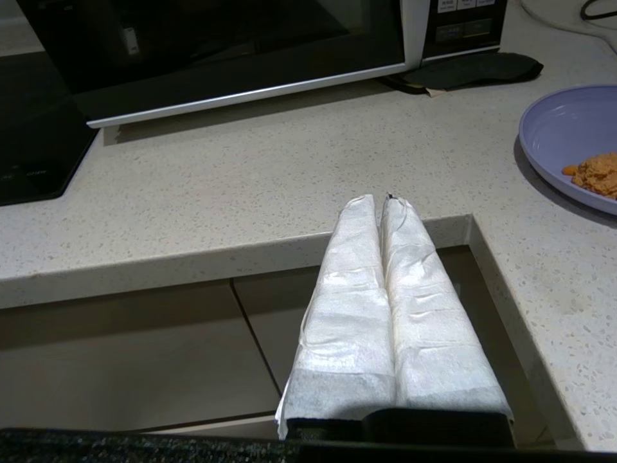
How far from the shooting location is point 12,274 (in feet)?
1.229

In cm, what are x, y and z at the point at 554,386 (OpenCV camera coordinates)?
(14.4, 9.1, 23.3)

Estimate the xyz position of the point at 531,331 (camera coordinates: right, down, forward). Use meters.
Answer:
(0.143, 0.064, 0.259)

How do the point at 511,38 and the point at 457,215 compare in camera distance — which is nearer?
the point at 457,215

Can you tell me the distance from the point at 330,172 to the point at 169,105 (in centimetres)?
21.1

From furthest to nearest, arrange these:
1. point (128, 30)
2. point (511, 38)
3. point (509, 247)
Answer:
point (511, 38) > point (128, 30) > point (509, 247)

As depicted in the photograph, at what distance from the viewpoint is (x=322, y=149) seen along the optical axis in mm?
428

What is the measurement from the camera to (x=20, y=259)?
1.270ft

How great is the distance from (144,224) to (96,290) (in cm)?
7.1

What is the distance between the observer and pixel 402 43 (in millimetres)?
461

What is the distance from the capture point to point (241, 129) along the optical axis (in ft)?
1.584

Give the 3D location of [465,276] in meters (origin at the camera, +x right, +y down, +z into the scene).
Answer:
(0.141, 0.041, 0.367)

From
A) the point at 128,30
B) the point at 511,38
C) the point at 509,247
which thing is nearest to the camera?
the point at 509,247

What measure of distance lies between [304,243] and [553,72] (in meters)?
0.374

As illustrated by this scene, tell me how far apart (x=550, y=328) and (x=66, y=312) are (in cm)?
42.6

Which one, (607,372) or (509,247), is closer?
(607,372)

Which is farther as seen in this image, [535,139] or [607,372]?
[535,139]

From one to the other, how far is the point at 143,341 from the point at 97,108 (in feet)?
0.853

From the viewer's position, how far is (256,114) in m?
0.504

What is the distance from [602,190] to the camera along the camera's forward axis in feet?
1.005

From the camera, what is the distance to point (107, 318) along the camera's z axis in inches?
17.07

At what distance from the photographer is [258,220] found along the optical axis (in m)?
0.371

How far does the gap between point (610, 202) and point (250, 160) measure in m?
0.321
